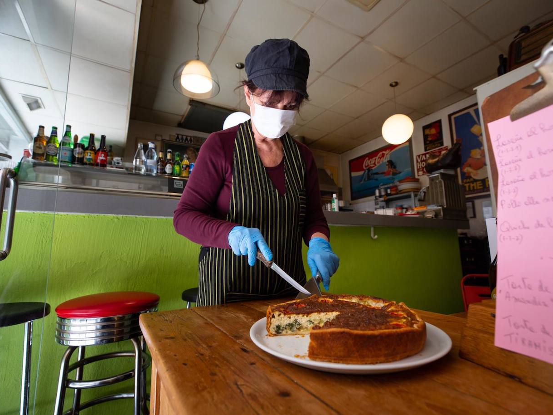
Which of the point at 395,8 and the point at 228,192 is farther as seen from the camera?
the point at 395,8

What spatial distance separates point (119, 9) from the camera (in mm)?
2419

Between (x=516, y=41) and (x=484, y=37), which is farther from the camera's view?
(x=484, y=37)

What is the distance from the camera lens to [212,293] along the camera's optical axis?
118 centimetres

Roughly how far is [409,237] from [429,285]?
66cm

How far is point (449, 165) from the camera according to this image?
3.52 meters

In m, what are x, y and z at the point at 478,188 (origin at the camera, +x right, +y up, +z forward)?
(3.41, 0.32, 4.83)

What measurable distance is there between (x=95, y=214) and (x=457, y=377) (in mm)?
1901

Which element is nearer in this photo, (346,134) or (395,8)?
(395,8)

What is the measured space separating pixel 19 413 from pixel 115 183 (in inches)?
103

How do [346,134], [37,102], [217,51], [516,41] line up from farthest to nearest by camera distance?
[346,134], [217,51], [516,41], [37,102]

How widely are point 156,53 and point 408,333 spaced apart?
443 centimetres

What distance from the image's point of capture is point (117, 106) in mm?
3986

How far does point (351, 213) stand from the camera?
2665 mm

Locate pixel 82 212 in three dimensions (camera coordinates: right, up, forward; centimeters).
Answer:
(-110, -3, 159)

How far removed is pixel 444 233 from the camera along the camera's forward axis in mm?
3727

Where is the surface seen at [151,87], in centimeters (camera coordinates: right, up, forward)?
(-204, 196, 459)

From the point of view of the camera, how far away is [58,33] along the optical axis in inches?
74.7

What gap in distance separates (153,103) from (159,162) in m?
1.53

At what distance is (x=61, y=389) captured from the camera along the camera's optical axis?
4.07ft

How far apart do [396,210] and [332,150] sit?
393 cm

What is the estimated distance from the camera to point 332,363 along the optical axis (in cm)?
49

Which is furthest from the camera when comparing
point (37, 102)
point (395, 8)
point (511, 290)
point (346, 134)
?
point (346, 134)
